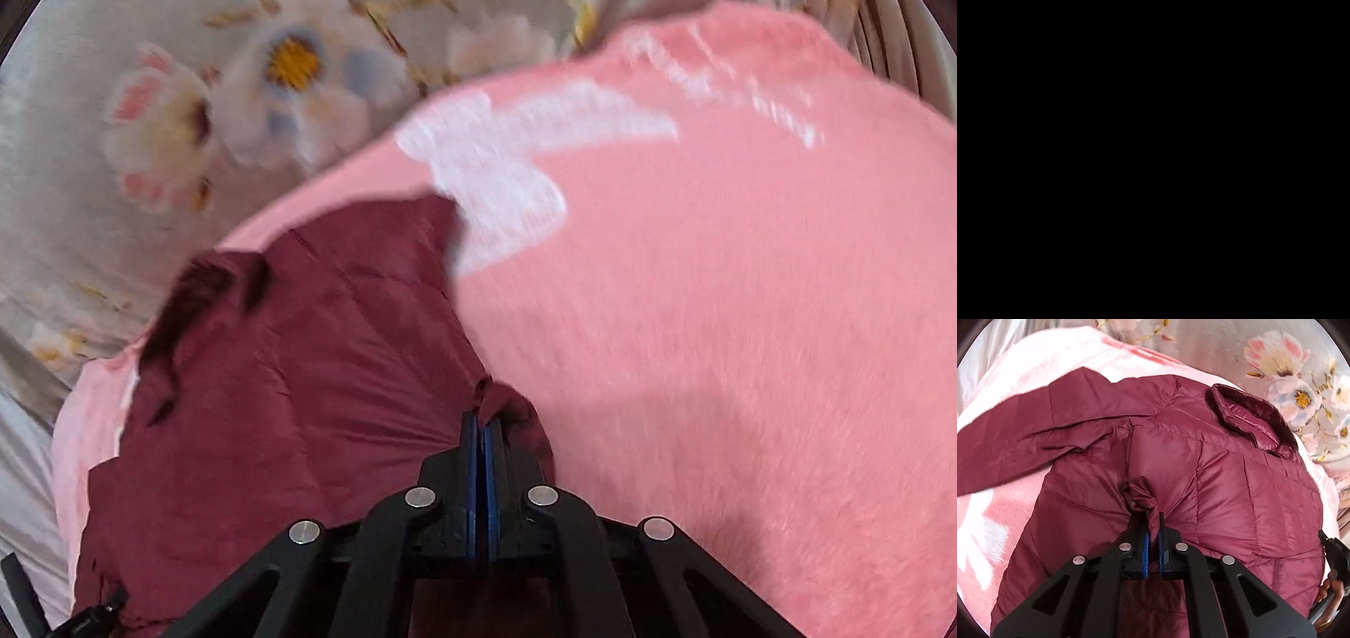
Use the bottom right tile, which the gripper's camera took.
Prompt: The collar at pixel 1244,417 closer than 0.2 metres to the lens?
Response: no

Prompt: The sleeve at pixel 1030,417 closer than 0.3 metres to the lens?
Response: yes

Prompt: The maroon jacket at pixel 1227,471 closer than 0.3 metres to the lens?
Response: yes

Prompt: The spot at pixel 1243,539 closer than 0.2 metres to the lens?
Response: yes

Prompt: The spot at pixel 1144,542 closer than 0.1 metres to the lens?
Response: yes

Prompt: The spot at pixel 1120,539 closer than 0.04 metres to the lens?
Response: no

